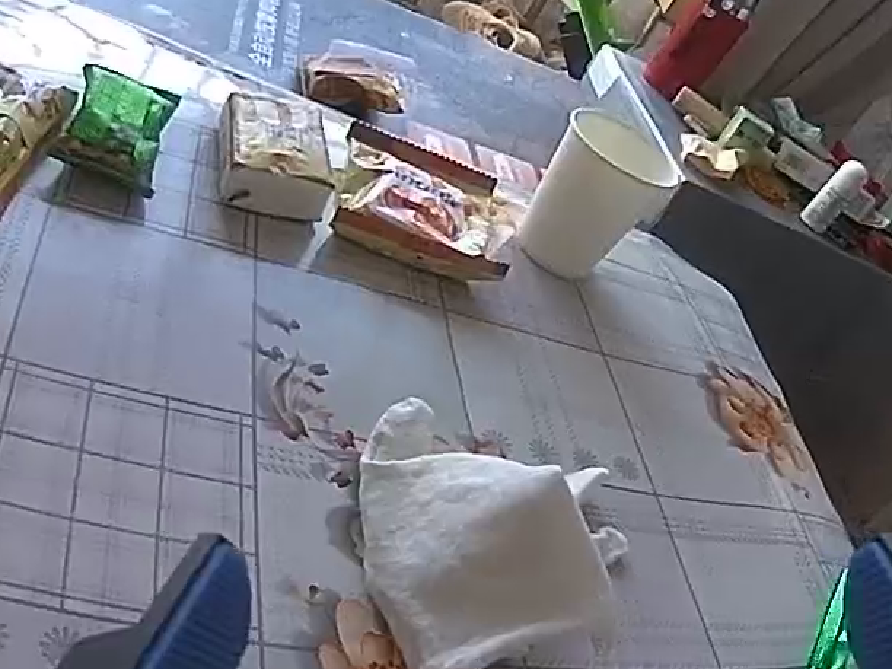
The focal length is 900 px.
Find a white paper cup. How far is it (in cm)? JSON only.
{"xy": [605, 180], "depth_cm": 49.9}
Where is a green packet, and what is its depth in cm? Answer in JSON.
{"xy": [118, 120], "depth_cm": 38.6}
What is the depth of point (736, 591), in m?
0.413
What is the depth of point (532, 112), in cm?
84.4
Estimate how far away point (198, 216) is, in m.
0.408
